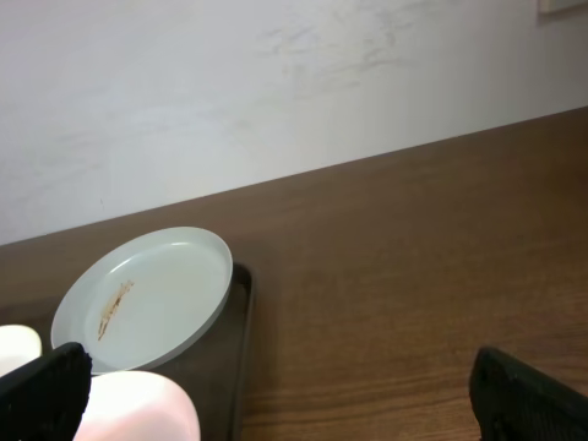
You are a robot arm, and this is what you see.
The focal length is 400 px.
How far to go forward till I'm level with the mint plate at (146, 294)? Looks like 273 mm.
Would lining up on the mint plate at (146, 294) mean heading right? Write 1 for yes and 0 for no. 0
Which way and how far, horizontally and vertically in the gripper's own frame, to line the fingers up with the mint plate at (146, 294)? Go 140 mm left and 174 mm down.
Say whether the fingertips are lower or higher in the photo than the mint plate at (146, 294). In the photo, the fingertips appear lower than the mint plate at (146, 294).
